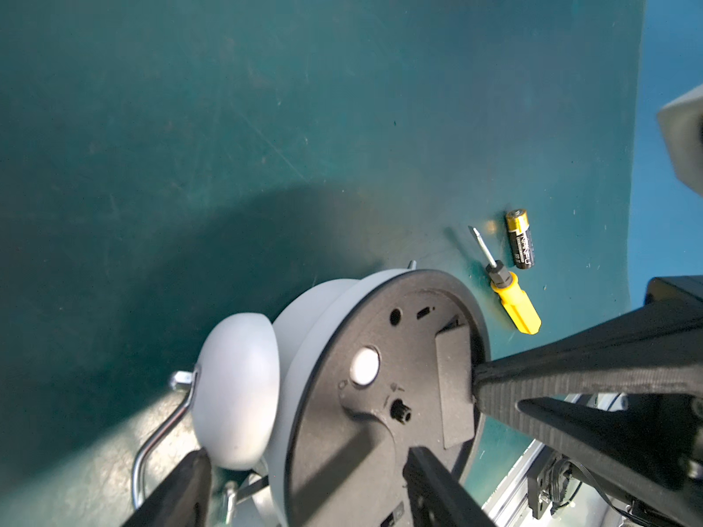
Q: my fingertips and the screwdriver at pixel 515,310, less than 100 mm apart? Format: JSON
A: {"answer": false}
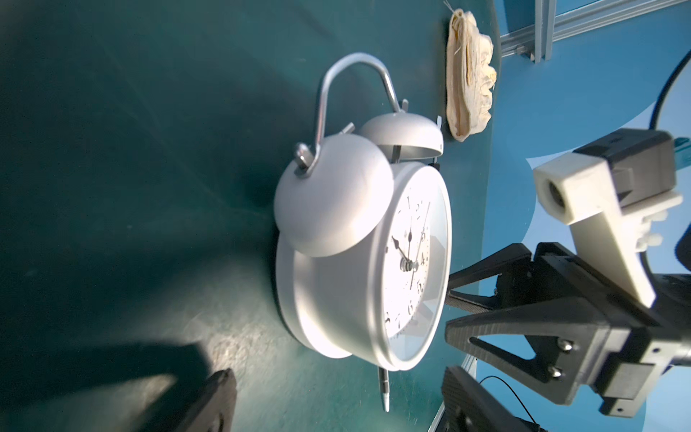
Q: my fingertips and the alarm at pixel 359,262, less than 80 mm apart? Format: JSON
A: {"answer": true}
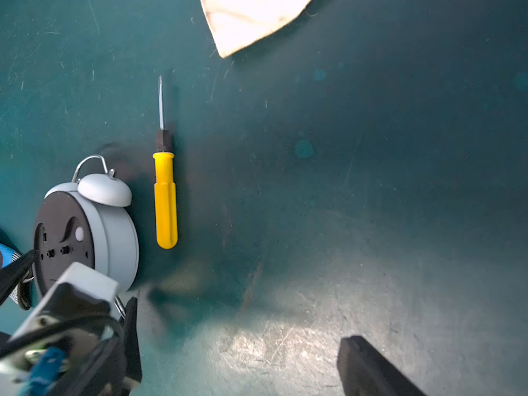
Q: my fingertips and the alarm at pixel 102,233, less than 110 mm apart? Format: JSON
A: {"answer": false}
